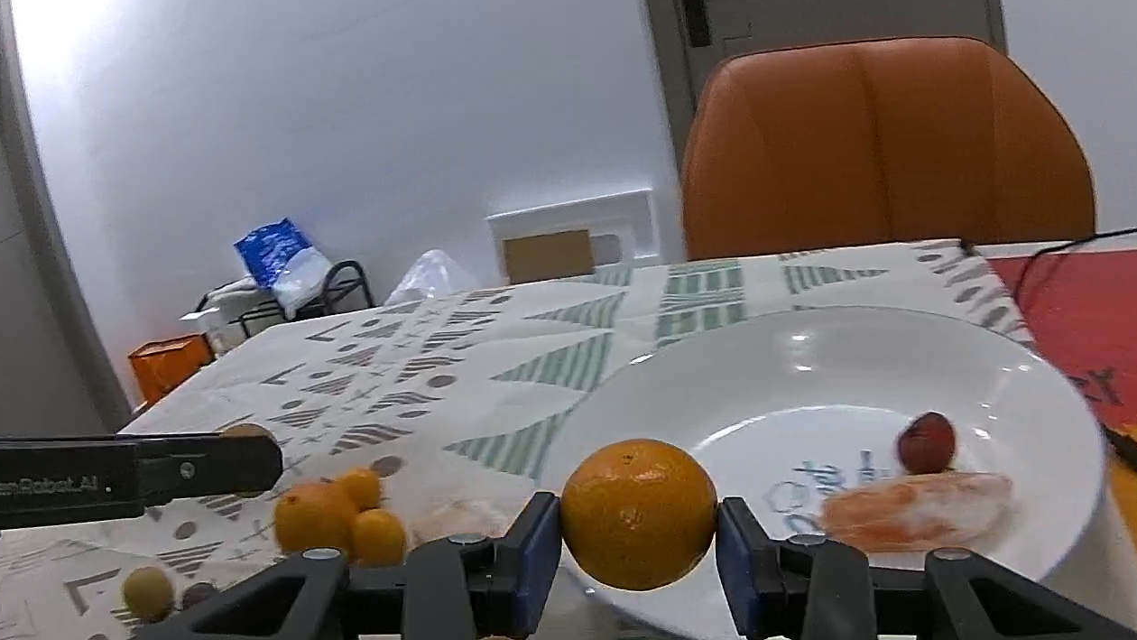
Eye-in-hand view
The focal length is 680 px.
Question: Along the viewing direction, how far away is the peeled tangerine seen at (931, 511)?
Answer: 206 millimetres.

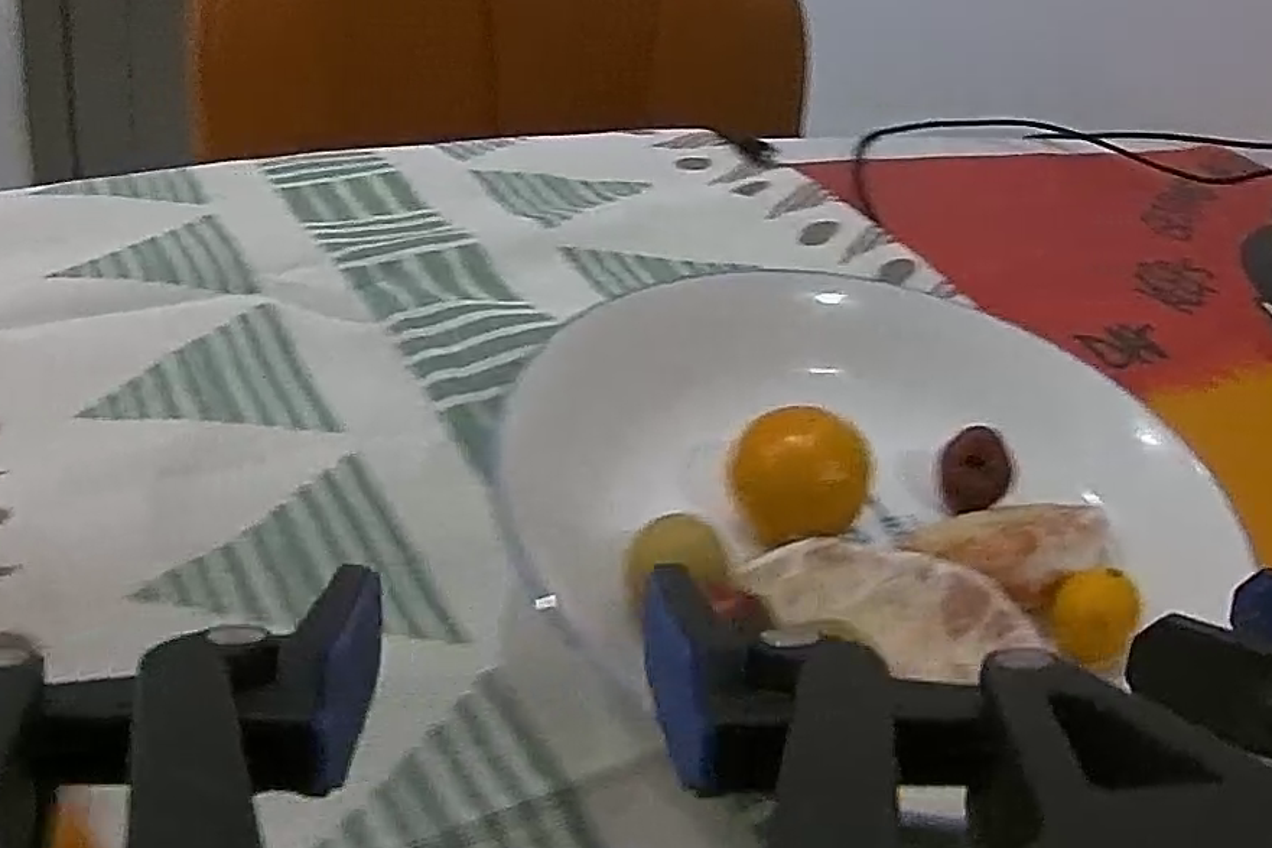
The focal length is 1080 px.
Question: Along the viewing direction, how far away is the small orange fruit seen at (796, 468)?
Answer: 268 millimetres.

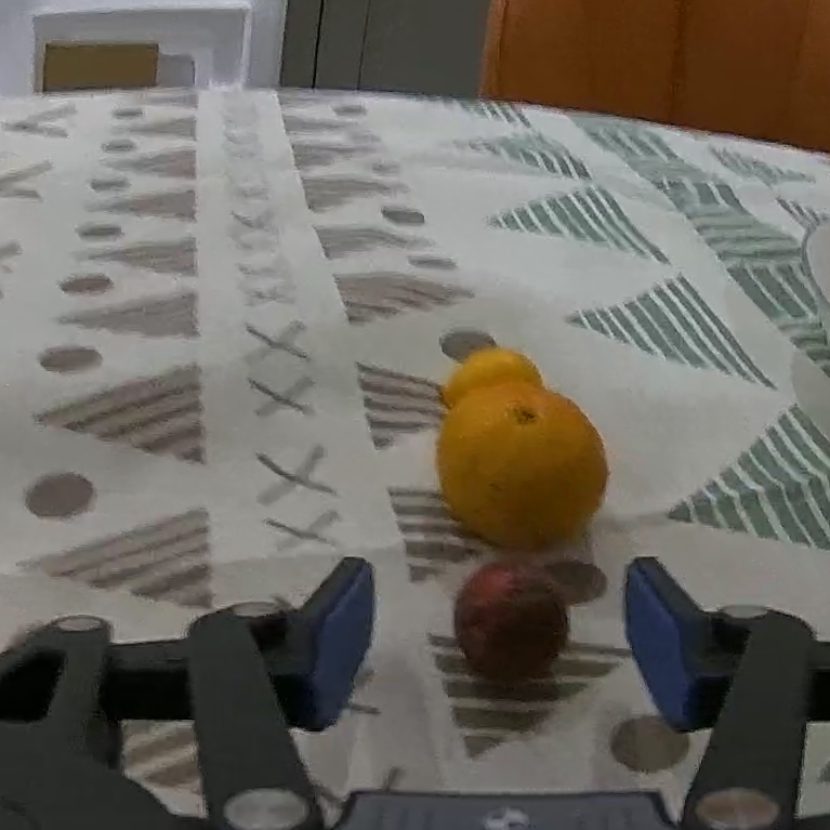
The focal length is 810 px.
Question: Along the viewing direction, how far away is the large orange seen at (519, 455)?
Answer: 189 millimetres.

